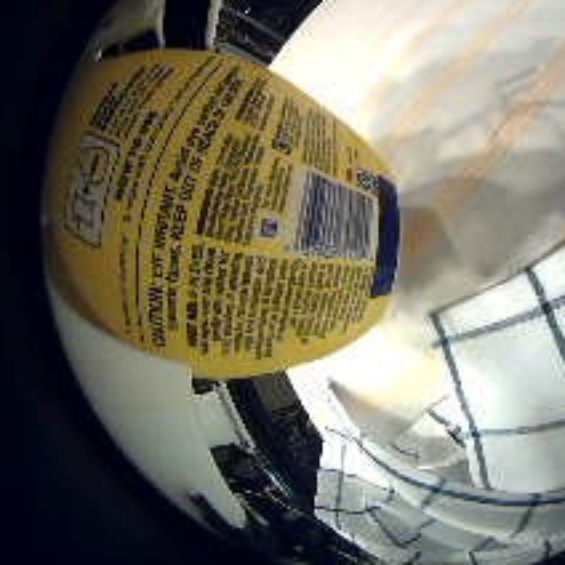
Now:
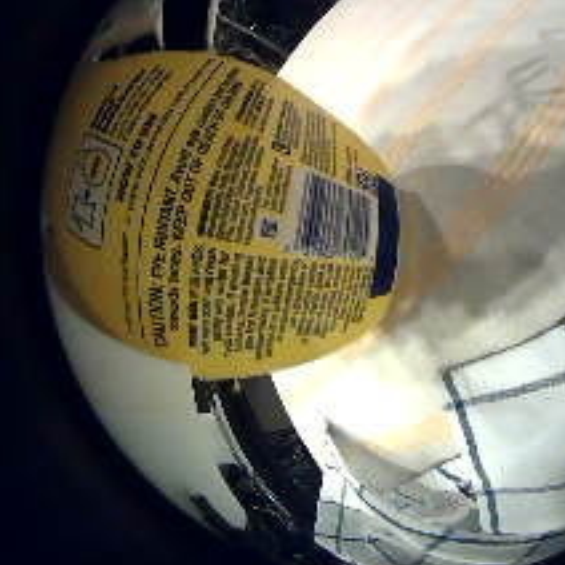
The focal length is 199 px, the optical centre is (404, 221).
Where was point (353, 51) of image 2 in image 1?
[357, 45]
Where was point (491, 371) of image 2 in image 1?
[470, 311]
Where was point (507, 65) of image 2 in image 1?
[492, 70]
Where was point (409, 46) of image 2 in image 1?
[410, 46]
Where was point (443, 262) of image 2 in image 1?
[433, 226]
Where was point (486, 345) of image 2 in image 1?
[465, 289]
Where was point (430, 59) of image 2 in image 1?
[428, 61]
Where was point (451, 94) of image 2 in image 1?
[444, 93]
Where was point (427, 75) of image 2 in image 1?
[425, 75]
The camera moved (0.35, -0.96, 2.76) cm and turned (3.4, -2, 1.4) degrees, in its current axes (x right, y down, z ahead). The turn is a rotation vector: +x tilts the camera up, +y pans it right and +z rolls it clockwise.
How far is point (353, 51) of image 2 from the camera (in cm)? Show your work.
Same point in image 1: (357, 45)
Lens distortion: too large to triangulate
Estimated depth: about 21.4 cm
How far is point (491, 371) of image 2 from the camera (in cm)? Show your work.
Same point in image 1: (470, 311)
Lens distortion: too large to triangulate
Estimated depth: about 6.6 cm
